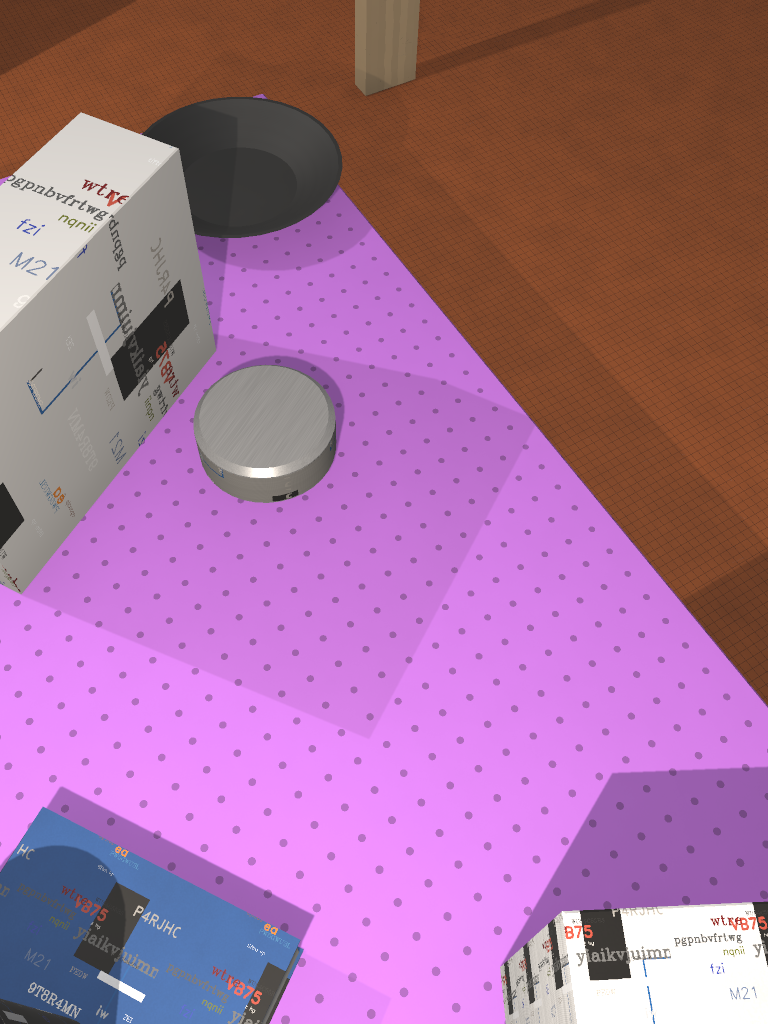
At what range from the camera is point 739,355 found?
4.938 feet

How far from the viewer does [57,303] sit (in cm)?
46.2

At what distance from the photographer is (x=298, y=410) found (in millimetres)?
570

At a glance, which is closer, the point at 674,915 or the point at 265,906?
the point at 674,915

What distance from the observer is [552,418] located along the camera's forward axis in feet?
4.690

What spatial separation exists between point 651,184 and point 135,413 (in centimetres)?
140.8

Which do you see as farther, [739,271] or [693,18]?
[693,18]

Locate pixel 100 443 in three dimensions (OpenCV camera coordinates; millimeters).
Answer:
(-164, -40, 551)

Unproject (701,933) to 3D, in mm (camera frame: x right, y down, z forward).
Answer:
(103, 137, 309)

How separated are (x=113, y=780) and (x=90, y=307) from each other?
0.796 feet

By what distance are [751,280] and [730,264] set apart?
0.152 ft

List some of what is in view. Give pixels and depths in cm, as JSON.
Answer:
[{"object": "can", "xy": [265, 433], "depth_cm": 56.0}]

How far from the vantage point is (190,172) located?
726 millimetres

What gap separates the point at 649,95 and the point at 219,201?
1431mm

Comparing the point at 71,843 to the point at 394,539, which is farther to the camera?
the point at 394,539

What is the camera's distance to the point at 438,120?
179.4 centimetres

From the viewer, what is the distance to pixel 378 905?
0.458 m

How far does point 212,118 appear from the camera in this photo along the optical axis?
2.428 feet
